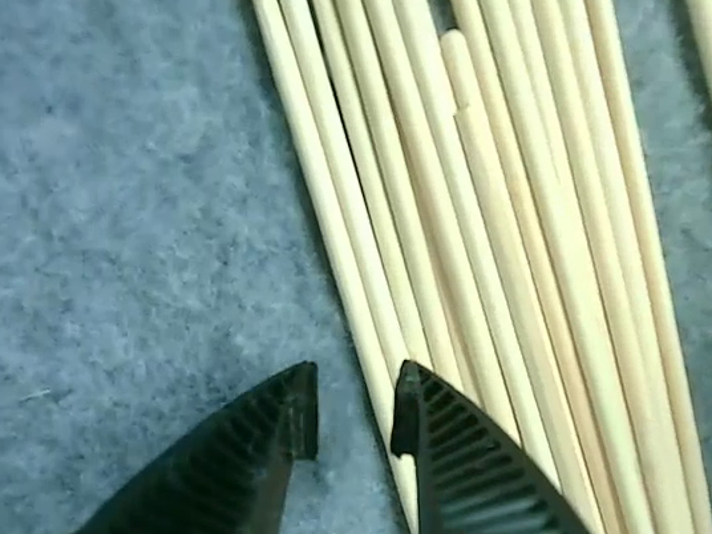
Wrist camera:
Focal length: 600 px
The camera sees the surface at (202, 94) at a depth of 13 cm.
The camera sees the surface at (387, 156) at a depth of 13 cm.
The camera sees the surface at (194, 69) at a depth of 13 cm.
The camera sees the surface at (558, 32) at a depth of 13 cm.
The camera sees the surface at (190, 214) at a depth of 13 cm.
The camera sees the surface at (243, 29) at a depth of 13 cm.
